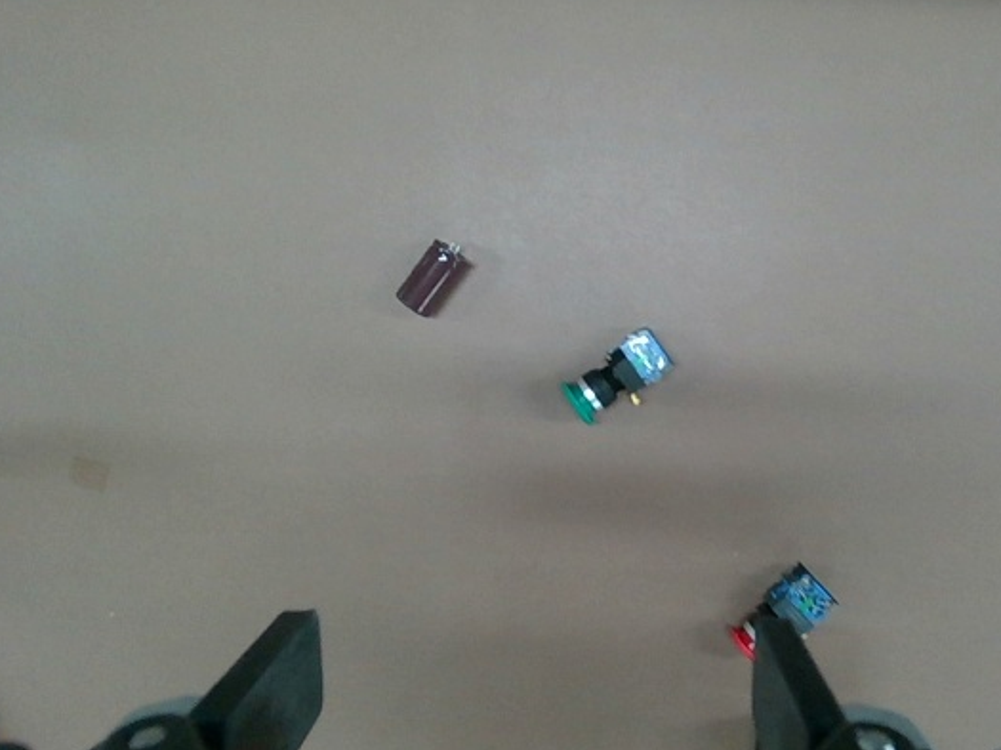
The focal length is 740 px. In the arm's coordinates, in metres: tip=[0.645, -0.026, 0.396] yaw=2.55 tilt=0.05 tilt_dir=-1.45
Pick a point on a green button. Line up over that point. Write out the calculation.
Green button: pixel (614, 376)
Going straight down, the gripper lands at: (589, 406)
Gap right in the image ≈ 0.019 m
Gap up in the image ≈ 0.021 m
Image right, in the arm's axes = (cos(yaw), sin(yaw)) = (cos(2.55), sin(2.55)) = (-0.830, 0.558)
Image up, in the arm's axes = (-sin(yaw), cos(yaw)) = (-0.558, -0.830)
Move = gap right × image right + gap up × image up = 0.019 × (-0.830, 0.558) + 0.021 × (-0.558, -0.830) = (-0.027, -0.007) m
Goal = tip + move = (0.645, -0.026) + (-0.027, -0.007) = (0.618, -0.033) m
Distance to move = √((-0.027)² + (-0.007)²) = 0.028 m
Already lined up (within 0.02 m)? 0.028 ≥ 0.02, so no
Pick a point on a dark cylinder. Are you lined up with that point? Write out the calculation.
Dark cylinder: pixel (433, 275)
Going straight down, the gripper lands at: (589, 406)
Gap right in the image ≈ -0.110 m
Gap up in the image ≈ 0.096 m
Image right, in the arm's axes = (cos(yaw), sin(yaw)) = (cos(2.55), sin(2.55)) = (-0.830, 0.558)
Image up, in the arm's axes = (-sin(yaw), cos(yaw)) = (-0.558, -0.830)
Move = gap right × image right + gap up × image up = -0.110 × (-0.830, 0.558) + 0.096 × (-0.558, -0.830) = (0.038, -0.141) m
Goal = tip + move = (0.645, -0.026) + (0.038, -0.141) = (0.683, -0.167) m
Distance to move = √(0.038² + (-0.141)²) = 0.146 m
Lined up (within 0.02 m)? 0.146 ≥ 0.02, so no
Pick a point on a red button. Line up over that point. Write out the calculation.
Red button: pixel (801, 598)
Going straight down, the gripper lands at: (589, 406)
Gap right in the image ≈ 0.154 m
Gap up in the image ≈ -0.146 m
Image right, in the arm's axes = (cos(yaw), sin(yaw)) = (cos(2.55), sin(2.55)) = (-0.830, 0.558)
Image up, in the arm's axes = (-sin(yaw), cos(yaw)) = (-0.558, -0.830)
Move = gap right × image right + gap up × image up = 0.154 × (-0.830, 0.558) + (-0.146) × (-0.558, -0.830) = (-0.046, 0.207) m
Goal = tip + move = (0.645, -0.026) + (-0.046, 0.207) = (0.599, 0.181) m
Distance to move = √((-0.046)² + 0.207²) = 0.212 m
Already lined up (within 0.02 m)? 0.212 ≥ 0.02, so no
